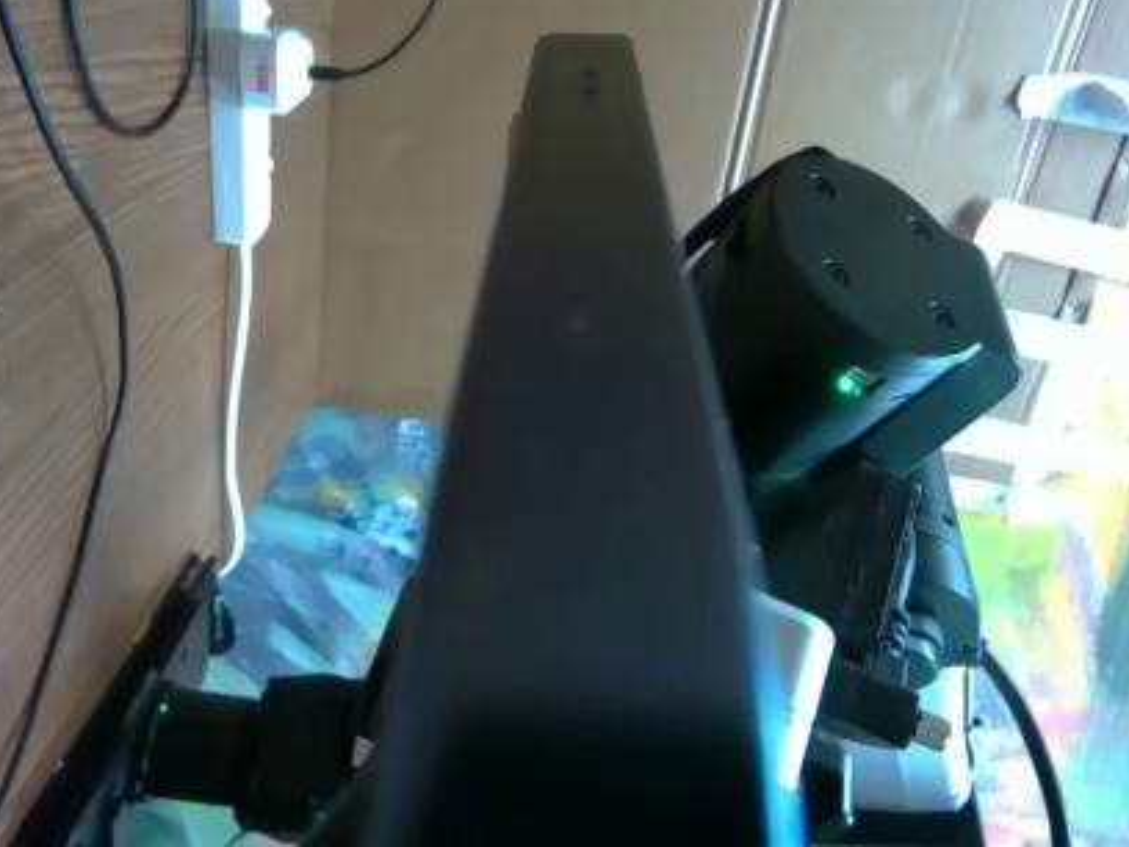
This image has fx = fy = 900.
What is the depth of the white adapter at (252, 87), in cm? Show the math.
True span ≈ 6.5 cm
Endpoints: (209, 89), (311, 86)
Apparent span = √((311 - 209)² + (89 - 86)²) = 102 px
Distance = focal length × true span / apparent span = 900 × 6.5 / 102 = 57.4 cm
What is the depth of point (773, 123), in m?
0.938
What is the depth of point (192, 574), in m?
0.661
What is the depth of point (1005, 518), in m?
1.124
